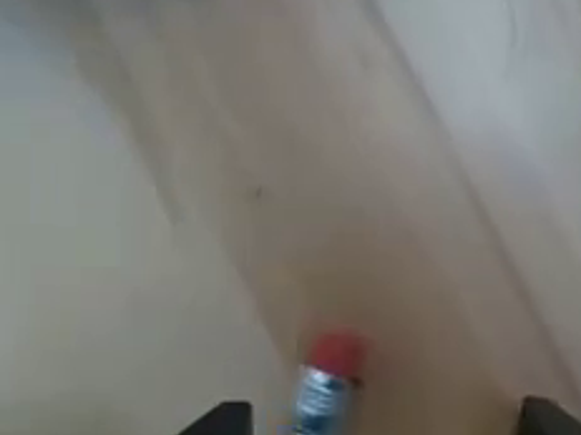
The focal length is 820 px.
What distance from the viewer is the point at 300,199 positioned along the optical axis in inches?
4.65

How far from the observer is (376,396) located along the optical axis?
114mm

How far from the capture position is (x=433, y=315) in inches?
4.53

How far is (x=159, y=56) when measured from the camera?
12.1 cm

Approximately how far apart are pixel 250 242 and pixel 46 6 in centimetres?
4.6

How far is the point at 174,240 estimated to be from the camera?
0.118 metres

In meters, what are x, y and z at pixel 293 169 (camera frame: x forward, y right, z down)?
(0.119, 0.000, -0.007)

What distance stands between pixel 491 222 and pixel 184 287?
0.146 feet

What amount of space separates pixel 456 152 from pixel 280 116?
0.084 ft

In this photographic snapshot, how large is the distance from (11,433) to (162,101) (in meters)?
0.053

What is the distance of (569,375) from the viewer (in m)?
0.113

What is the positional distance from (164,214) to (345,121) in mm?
29

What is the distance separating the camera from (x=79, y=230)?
0.119m

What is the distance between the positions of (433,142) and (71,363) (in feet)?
0.199

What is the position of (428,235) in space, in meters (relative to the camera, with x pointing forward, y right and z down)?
(0.116, 0.020, 0.003)

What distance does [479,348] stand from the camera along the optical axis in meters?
0.114

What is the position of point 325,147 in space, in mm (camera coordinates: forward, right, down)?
(119, 5, -10)

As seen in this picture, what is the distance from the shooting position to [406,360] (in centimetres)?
11.5
